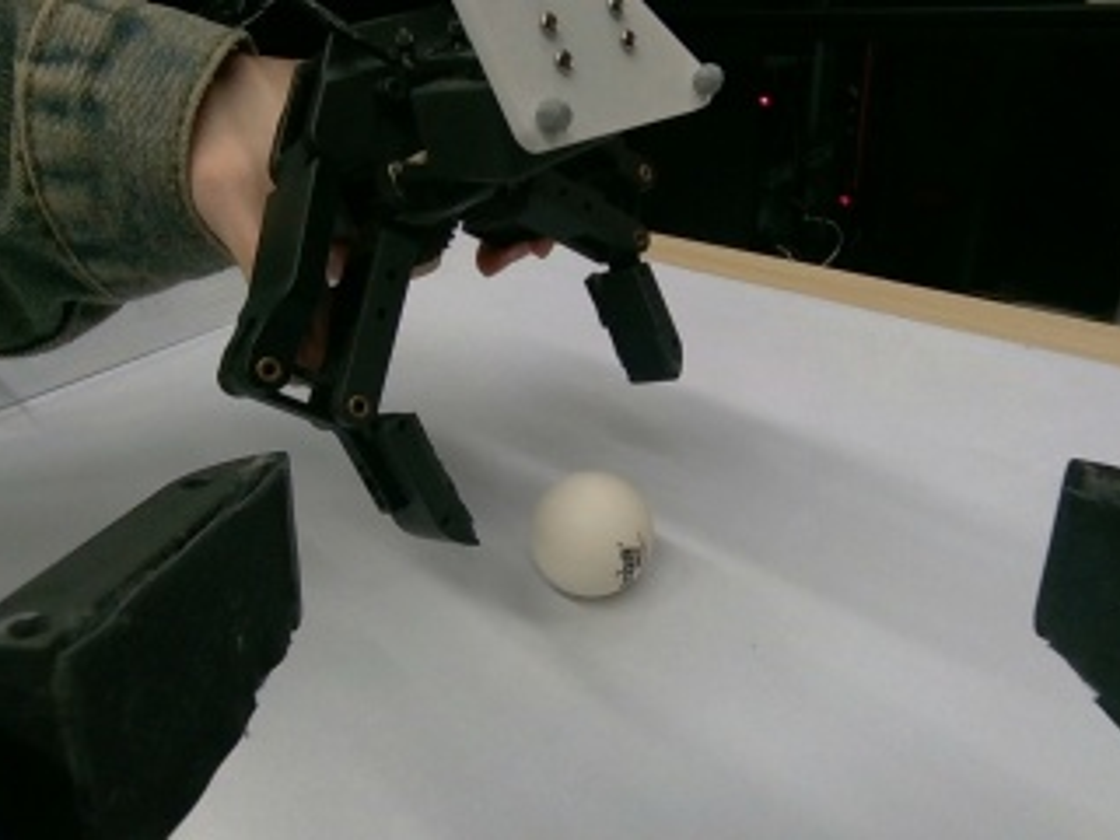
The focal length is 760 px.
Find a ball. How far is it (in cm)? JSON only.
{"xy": [596, 533], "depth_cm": 22.9}
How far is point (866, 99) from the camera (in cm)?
156.2
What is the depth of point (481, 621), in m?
0.24
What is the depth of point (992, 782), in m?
0.18
